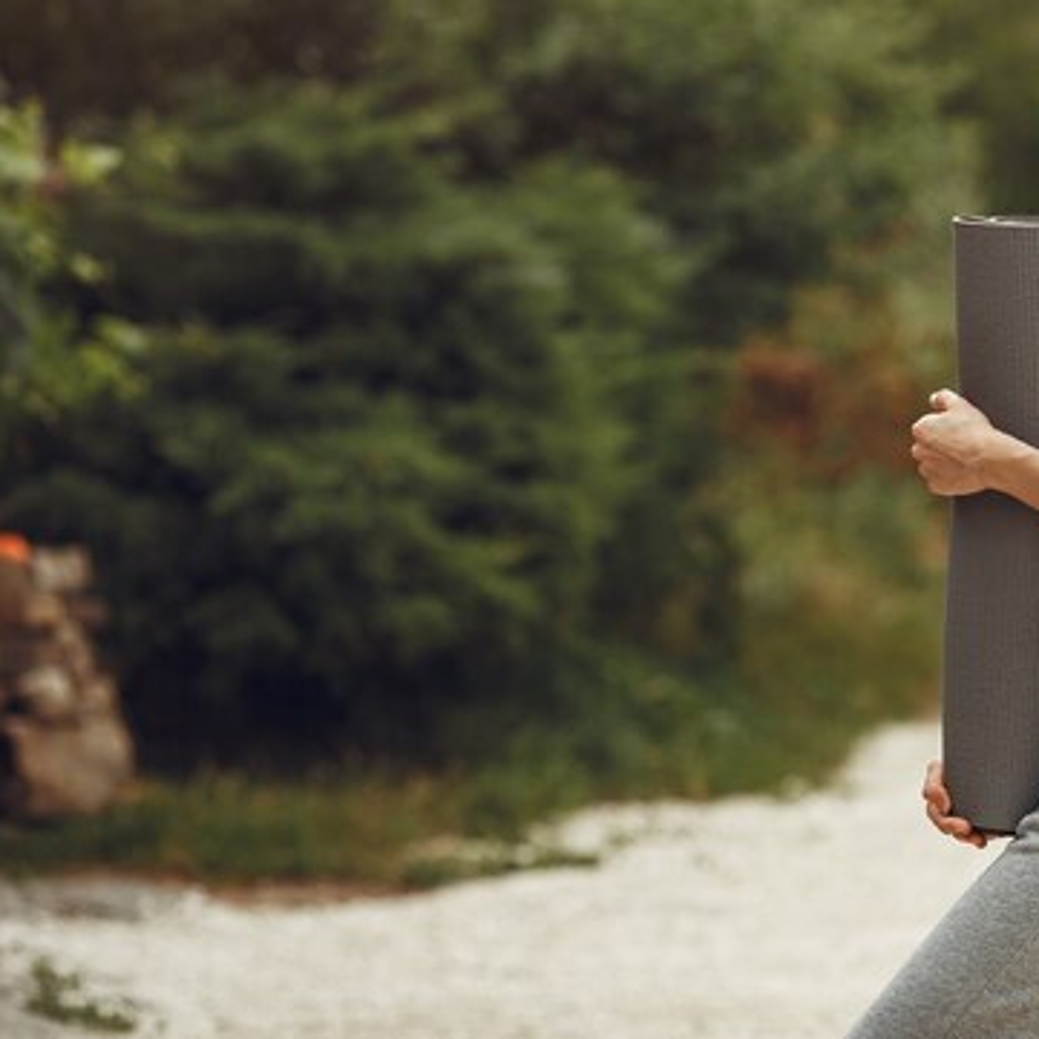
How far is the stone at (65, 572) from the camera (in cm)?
750.8
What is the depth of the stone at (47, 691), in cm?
724.2
